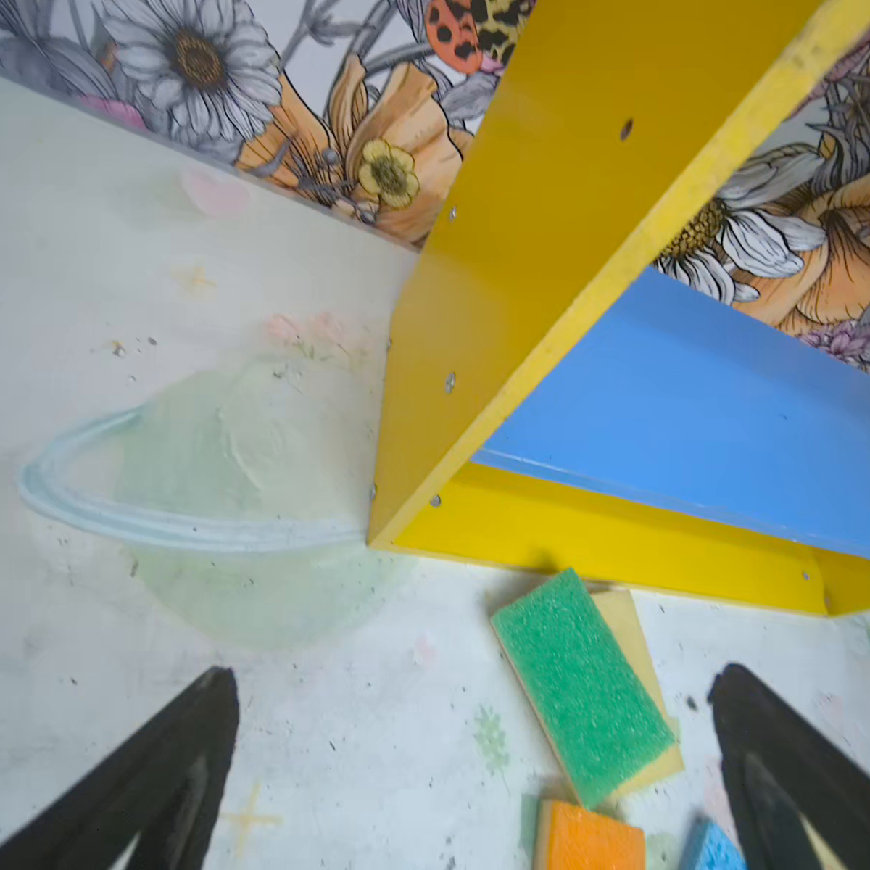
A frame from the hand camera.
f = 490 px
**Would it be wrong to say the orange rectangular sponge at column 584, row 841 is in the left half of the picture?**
yes

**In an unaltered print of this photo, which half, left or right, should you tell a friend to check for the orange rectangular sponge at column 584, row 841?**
right

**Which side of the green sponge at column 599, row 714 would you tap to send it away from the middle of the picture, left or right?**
left

